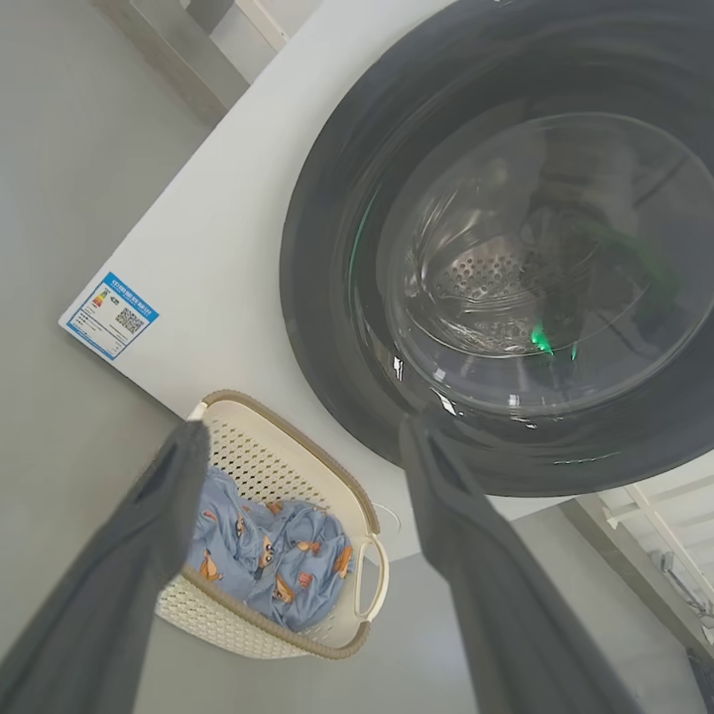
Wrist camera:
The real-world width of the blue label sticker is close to 6.7 centimetres.
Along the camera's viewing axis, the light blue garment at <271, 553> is 55.5 centimetres out.
